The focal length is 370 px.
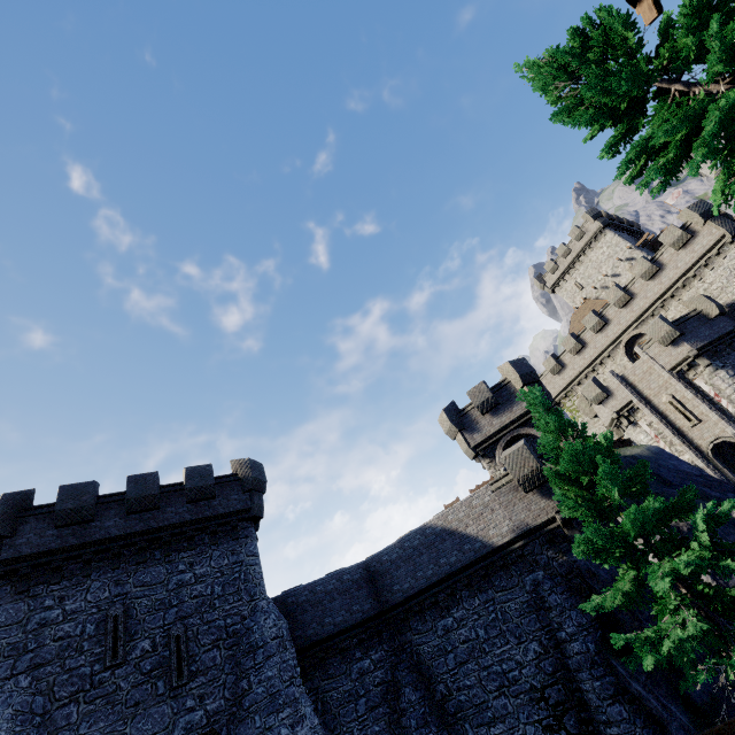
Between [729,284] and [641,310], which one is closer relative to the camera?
[729,284]

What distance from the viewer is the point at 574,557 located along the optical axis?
15305 mm

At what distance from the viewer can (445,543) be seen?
18453 mm

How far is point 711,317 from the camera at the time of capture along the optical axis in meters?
26.6

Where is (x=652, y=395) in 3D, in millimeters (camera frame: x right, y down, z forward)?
(22290, 2198, 28703)

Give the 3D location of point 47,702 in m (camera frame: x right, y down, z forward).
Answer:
(-11.10, 11.62, 12.76)

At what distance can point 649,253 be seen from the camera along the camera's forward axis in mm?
43219

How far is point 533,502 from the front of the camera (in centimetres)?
1686

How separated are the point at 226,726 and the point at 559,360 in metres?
38.7

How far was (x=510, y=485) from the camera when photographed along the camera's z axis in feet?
57.9

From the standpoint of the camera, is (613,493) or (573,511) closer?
(613,493)

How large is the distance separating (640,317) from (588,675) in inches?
1163

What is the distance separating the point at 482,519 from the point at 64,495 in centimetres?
1918

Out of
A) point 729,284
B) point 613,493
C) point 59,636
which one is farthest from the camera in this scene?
point 729,284

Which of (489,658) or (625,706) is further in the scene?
(489,658)

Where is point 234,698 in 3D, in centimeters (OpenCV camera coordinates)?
(-521, 1302, 1445)

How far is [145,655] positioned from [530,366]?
23795mm

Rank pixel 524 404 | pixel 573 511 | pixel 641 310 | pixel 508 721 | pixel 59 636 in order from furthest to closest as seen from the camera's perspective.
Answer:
pixel 641 310 > pixel 524 404 > pixel 508 721 > pixel 59 636 > pixel 573 511

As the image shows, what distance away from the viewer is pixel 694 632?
7.74 meters

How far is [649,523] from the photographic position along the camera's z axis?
398 inches

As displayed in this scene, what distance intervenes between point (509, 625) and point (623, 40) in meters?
21.6

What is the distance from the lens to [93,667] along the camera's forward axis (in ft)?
45.0

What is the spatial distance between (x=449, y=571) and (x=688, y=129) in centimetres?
1862
